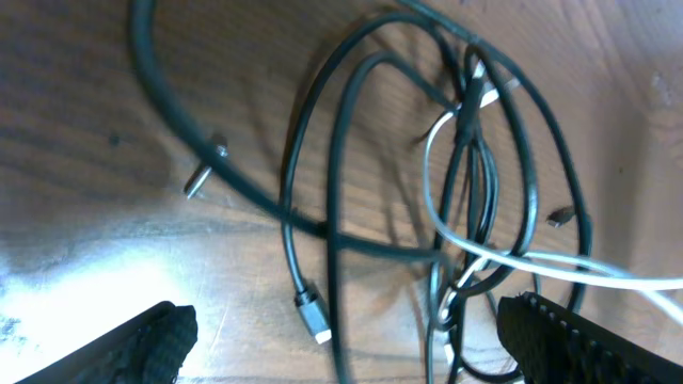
I'd like to know the distance between the plug at (312, 305) and the small screw at (197, 179).
Answer: 80mm
check: width of the plug at (312, 305) < 27mm? (Y/N)
Answer: Y
